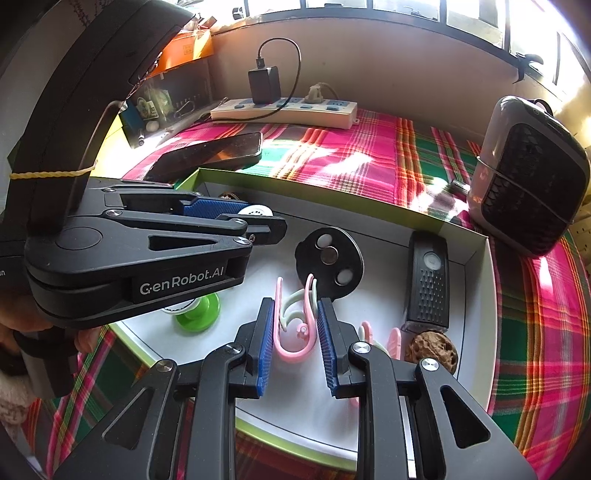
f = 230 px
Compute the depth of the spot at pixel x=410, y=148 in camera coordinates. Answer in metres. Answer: 0.261 m.
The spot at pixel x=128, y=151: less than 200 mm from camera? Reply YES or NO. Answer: NO.
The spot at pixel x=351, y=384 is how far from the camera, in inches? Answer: 2.5 in.
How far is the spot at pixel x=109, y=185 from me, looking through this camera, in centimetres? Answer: 9.8 cm.
